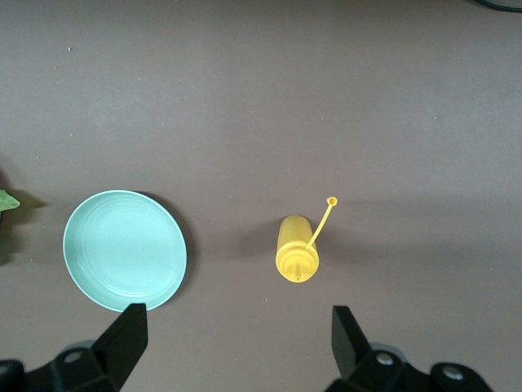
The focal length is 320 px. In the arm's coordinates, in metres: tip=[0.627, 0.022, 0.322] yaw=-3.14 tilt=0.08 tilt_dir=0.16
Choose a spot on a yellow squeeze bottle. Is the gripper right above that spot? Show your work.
Yellow squeeze bottle: pixel (296, 257)
Where the gripper would land: (271, 209)
Gap right in the picture ≈ 0.033 m
Gap up in the picture ≈ -0.027 m
Picture right, in the arm's axes = (cos(yaw), sin(yaw)) = (cos(-3.14), sin(-3.14)) = (-1.000, -0.002)
Picture up, in the arm's axes = (-sin(yaw), cos(yaw)) = (0.002, -1.000)
Move = gap right * picture right + gap up * picture up = 0.033 * (-1.000, -0.002) + (-0.027) * (0.002, -1.000) = (-0.033, 0.027) m
Goal = tip + move = (0.627, 0.022) + (-0.033, 0.027) = (0.594, 0.049) m
Distance to move = sqrt((-0.033)^2 + 0.027^2) = 0.043 m
Lined up (within 0.02 m)? 0.043 >= 0.02, so no
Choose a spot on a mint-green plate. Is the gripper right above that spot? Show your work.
Mint-green plate: pixel (124, 244)
Where the gripper would land: (271, 209)
Gap right in the picture ≈ -0.237 m
Gap up in the picture ≈ -0.058 m
Picture right, in the arm's axes = (cos(yaw), sin(yaw)) = (cos(-3.14), sin(-3.14)) = (-1.000, -0.002)
Picture up, in the arm's axes = (-sin(yaw), cos(yaw)) = (0.002, -1.000)
Move = gap right * picture right + gap up * picture up = -0.237 * (-1.000, -0.002) + (-0.058) * (0.002, -1.000) = (0.237, 0.058) m
Goal = tip + move = (0.627, 0.022) + (0.237, 0.058) = (0.864, 0.080) m
Distance to move = sqrt(0.237^2 + 0.058^2) = 0.244 m
Lined up (within 0.02 m)? 0.244 >= 0.02, so no
